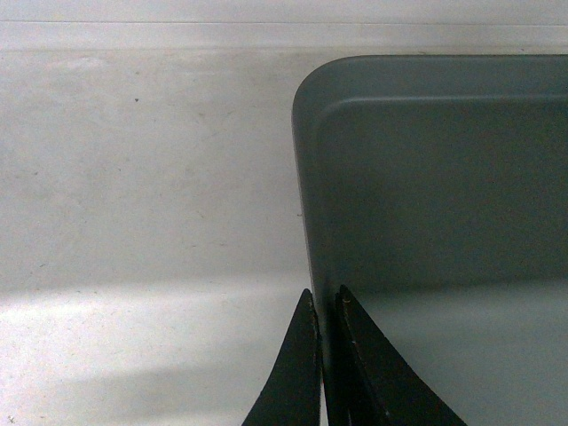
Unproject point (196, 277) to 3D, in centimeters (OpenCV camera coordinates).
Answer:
(-4.8, 3.1, 18.7)

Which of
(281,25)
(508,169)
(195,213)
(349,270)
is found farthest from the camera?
(281,25)

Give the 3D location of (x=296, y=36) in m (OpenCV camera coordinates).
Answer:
(0.007, -0.153, 0.300)

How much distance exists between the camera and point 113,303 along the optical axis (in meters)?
0.178

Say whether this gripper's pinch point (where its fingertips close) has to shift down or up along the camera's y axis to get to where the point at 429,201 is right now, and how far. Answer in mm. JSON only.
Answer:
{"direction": "up", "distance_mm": 29}

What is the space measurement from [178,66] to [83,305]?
19.9 centimetres

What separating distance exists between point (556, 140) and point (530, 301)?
0.271ft

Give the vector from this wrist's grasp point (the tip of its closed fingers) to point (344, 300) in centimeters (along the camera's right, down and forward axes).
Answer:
(0.5, -0.3, -1.4)

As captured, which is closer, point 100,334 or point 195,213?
point 100,334

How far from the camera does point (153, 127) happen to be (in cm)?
24.8

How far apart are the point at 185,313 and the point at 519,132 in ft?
0.566

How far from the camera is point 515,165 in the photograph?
0.450ft

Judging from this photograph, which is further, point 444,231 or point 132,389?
point 132,389

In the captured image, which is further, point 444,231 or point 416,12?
point 416,12

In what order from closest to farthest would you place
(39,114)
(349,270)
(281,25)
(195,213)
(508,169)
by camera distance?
1. (349,270)
2. (508,169)
3. (195,213)
4. (39,114)
5. (281,25)

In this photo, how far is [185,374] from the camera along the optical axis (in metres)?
0.161

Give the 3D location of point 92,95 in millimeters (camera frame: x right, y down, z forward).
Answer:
(-145, -91, 264)

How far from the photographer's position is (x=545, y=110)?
0.520ft

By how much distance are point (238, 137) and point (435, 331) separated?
7.32 inches

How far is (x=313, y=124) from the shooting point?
0.140m

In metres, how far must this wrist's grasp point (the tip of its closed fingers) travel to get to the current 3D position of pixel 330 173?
0.048

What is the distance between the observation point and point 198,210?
0.689ft

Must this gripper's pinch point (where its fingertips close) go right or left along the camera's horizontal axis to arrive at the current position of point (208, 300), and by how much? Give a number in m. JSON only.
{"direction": "left", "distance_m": 0.049}

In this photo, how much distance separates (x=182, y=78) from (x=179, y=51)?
3.5 cm

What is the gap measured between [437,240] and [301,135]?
6.3 cm

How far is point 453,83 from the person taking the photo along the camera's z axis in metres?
0.154

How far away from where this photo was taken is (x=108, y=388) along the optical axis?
0.157 m
